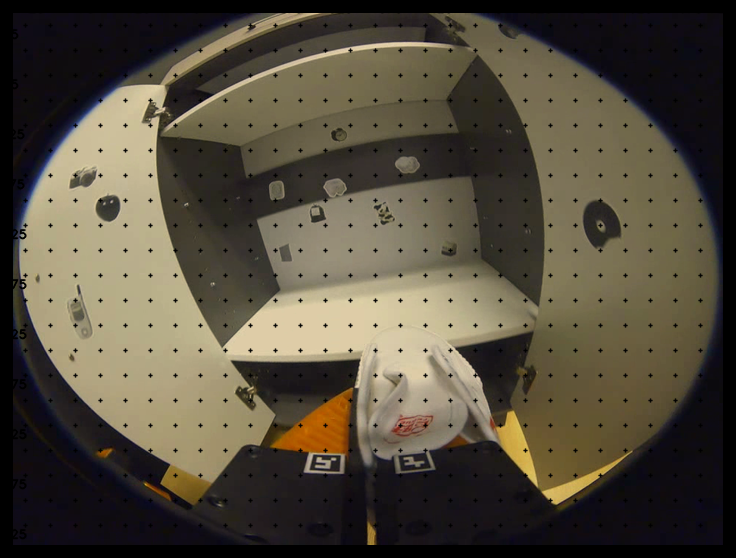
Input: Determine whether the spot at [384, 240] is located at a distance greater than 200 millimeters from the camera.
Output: yes
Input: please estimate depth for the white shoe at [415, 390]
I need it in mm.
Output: 120 millimeters
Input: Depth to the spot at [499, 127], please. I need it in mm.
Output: 227 millimeters
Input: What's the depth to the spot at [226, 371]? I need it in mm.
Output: 301 millimeters
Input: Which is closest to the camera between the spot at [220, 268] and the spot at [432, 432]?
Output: the spot at [432, 432]
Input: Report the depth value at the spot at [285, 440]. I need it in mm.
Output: 74 millimeters
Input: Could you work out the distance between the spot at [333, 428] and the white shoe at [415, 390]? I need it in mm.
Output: 54 millimeters
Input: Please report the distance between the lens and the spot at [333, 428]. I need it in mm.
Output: 88 millimeters
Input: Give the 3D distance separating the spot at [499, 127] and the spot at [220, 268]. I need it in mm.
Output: 513 millimeters
